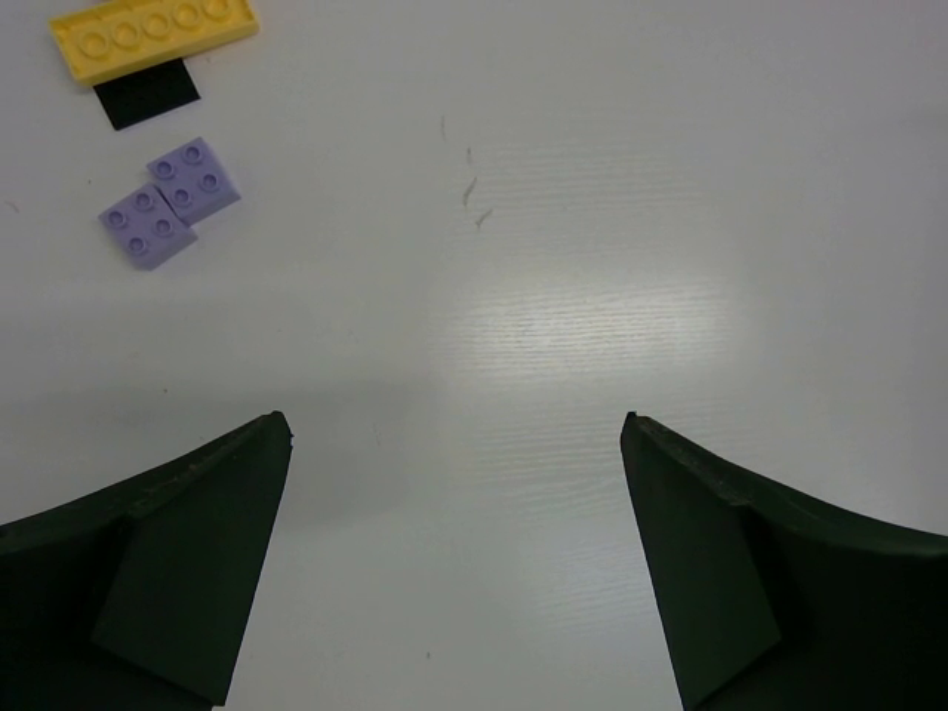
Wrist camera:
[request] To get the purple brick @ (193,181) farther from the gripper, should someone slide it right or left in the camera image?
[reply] Left
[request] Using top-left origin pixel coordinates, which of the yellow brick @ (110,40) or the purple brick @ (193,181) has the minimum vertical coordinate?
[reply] The yellow brick
